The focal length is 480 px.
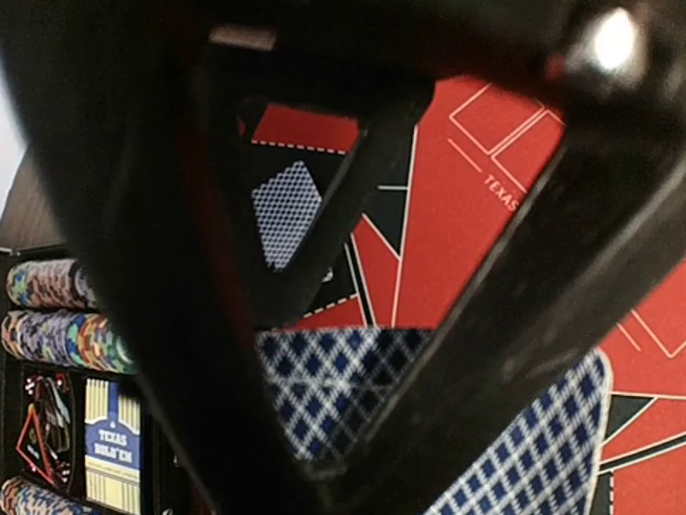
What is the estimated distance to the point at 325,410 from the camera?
0.060 metres

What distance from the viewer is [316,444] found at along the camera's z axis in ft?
0.197

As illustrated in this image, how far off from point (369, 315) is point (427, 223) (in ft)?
0.198

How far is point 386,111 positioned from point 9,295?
39.0cm

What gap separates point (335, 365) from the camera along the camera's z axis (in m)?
0.061

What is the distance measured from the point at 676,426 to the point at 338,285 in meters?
0.200

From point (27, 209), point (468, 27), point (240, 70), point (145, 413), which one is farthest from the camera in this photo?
point (27, 209)

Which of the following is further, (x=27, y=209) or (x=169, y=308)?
(x=27, y=209)

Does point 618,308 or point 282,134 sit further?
point 282,134

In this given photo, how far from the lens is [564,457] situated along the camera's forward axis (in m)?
0.053

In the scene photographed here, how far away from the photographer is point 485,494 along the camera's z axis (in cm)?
5.5

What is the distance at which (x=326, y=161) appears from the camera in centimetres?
29.4

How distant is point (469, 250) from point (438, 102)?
9.5 centimetres

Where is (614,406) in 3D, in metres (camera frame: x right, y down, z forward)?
(0.133, 0.074, 0.200)

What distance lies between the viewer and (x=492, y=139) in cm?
25.7

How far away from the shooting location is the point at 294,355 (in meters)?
0.062

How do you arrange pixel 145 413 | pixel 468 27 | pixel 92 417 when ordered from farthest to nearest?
pixel 92 417
pixel 145 413
pixel 468 27

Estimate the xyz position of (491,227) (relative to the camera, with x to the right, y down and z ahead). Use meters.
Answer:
(0.079, -0.016, 0.246)

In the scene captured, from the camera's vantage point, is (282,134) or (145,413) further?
(282,134)

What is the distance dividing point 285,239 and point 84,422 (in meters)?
0.212

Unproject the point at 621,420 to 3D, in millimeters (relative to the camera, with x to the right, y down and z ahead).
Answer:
(136, 81, 197)

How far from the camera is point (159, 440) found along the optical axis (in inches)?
10.41

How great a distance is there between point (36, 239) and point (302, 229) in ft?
1.014
